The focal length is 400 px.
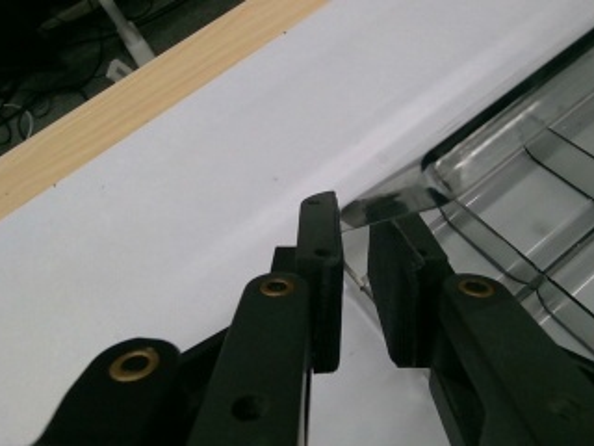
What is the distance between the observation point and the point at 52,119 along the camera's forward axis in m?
1.429

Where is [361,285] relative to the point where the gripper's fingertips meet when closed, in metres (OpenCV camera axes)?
(0.014, 0.028, 0.086)

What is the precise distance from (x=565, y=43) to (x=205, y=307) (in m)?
0.265

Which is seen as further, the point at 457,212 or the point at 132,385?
the point at 457,212

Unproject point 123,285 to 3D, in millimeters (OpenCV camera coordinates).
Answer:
(-98, 35, 236)

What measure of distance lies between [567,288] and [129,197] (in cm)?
25.2

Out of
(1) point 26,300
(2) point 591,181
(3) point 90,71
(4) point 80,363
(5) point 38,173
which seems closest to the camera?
(2) point 591,181

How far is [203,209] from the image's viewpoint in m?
0.247

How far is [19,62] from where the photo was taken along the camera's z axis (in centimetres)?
155.8

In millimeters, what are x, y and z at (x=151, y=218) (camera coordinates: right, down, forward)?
(-89, -3, 254)

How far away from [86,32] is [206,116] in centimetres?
171.2

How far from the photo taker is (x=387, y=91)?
0.254 meters

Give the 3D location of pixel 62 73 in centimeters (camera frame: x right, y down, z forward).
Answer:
(-87.3, -55.8, 155.9)

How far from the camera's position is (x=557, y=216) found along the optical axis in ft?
0.613

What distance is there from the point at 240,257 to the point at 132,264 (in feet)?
0.219

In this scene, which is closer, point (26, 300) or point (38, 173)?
point (26, 300)

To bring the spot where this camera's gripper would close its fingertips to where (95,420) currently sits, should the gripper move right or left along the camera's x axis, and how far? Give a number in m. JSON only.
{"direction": "left", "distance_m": 0.043}

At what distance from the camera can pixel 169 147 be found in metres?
0.279

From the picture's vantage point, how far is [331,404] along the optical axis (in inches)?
6.97

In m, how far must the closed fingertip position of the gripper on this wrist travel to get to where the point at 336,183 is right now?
0.123

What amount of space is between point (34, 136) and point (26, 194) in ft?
0.221

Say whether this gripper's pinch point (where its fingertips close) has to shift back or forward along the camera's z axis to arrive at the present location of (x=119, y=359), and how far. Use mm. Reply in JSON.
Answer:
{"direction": "back", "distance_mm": 48}

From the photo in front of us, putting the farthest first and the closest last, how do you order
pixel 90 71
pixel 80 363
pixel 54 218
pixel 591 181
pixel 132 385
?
1. pixel 90 71
2. pixel 54 218
3. pixel 80 363
4. pixel 591 181
5. pixel 132 385

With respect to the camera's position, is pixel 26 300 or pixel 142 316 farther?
pixel 26 300

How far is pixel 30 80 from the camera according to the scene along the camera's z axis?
62.14 inches

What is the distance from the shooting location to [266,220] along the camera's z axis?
23.2 centimetres

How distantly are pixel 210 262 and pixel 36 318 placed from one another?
10.8 centimetres
